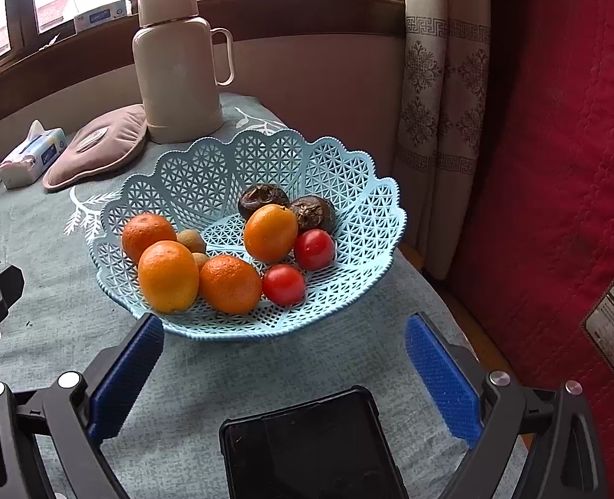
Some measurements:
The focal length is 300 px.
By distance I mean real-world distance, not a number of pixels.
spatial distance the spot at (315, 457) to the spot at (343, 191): 19.9 centimeters
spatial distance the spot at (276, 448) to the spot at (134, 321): 13.2 centimeters
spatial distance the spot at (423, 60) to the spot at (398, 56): 11.6 centimeters
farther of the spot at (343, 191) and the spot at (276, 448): The spot at (343, 191)
